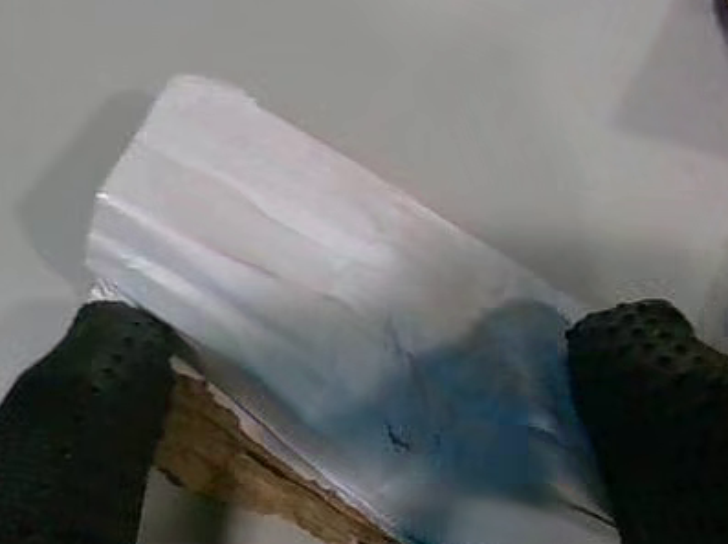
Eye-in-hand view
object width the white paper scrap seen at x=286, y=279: 4.0 centimeters
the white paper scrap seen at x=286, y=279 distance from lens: 9.4 centimeters
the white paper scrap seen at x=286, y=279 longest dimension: 7.5 centimeters
